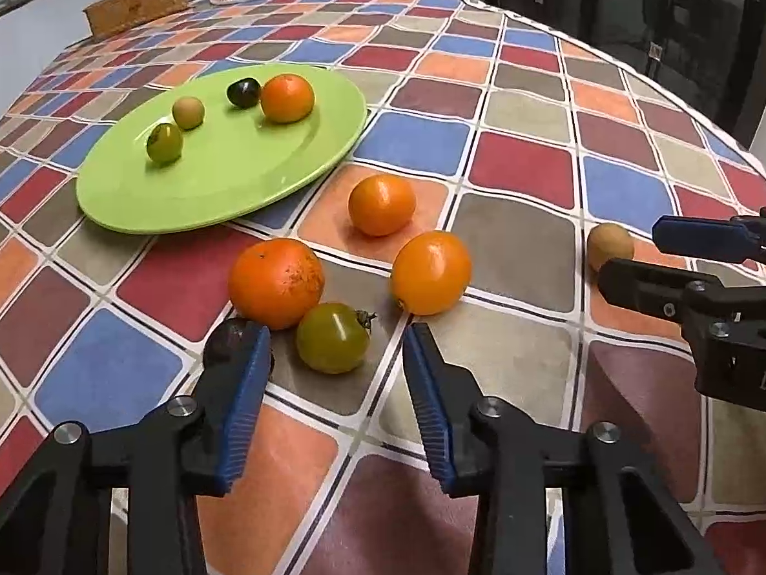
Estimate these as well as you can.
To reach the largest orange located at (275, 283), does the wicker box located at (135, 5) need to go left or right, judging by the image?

Right.

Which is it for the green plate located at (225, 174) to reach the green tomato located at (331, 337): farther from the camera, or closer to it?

Closer.

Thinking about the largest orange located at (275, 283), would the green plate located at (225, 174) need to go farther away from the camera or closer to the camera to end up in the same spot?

Closer.

